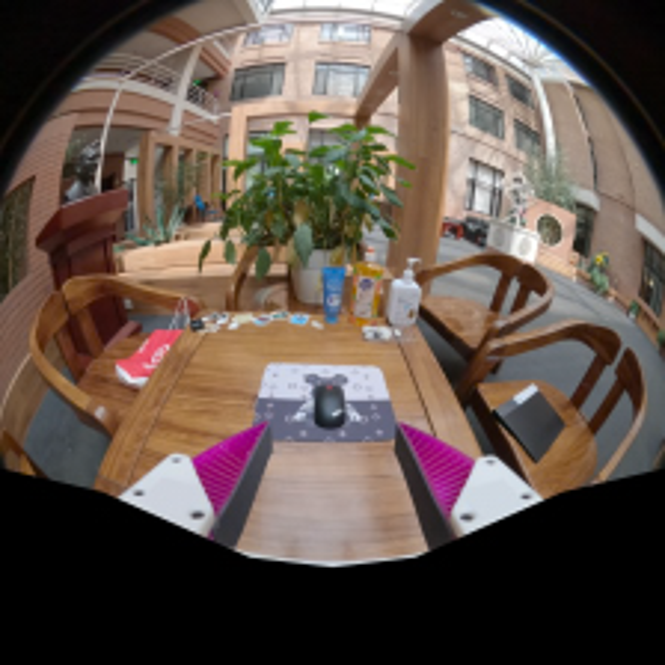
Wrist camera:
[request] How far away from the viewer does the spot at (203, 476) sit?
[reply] 8.7 centimeters.
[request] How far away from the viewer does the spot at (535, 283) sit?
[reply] 106.2 centimeters.
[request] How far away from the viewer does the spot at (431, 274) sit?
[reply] 138.2 centimeters.
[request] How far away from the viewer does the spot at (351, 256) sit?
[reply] 109.0 centimeters.
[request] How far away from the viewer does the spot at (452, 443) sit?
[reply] 39.2 centimeters.
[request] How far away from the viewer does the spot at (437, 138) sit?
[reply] 125.5 centimeters.
